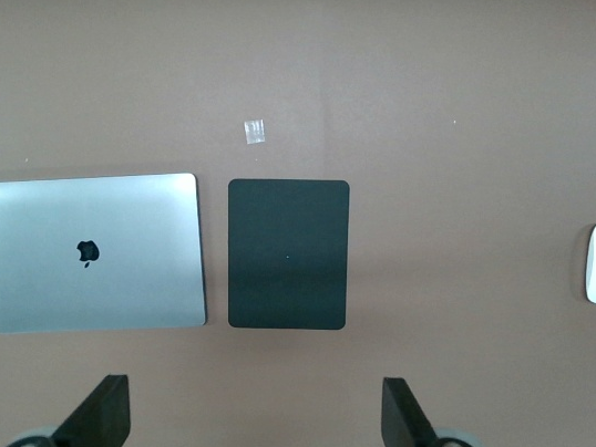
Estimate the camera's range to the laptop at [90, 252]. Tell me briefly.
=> Roughly 577 millimetres.
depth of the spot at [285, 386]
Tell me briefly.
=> I'd say 611 millimetres.
